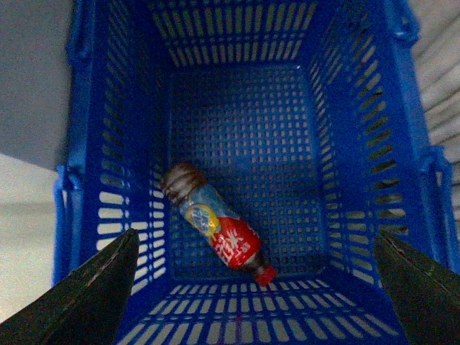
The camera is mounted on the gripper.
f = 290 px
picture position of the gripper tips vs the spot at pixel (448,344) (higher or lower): higher
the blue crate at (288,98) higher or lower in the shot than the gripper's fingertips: higher
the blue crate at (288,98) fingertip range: 17.5 inches
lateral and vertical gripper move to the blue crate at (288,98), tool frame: right by 3.7 inches and down by 2.6 inches
